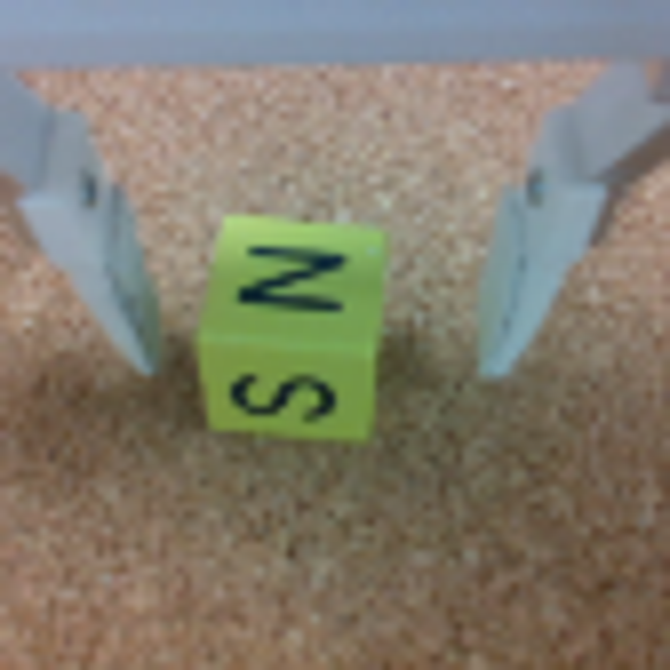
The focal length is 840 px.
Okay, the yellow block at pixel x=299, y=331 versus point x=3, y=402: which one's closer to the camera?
The yellow block at pixel x=299, y=331.

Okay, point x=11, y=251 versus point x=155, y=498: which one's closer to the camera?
Point x=155, y=498.

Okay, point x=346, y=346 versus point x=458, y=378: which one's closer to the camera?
Point x=346, y=346.

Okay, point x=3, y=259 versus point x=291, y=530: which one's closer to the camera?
Point x=291, y=530.

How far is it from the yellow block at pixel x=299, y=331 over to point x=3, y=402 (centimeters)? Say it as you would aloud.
Seven centimetres.

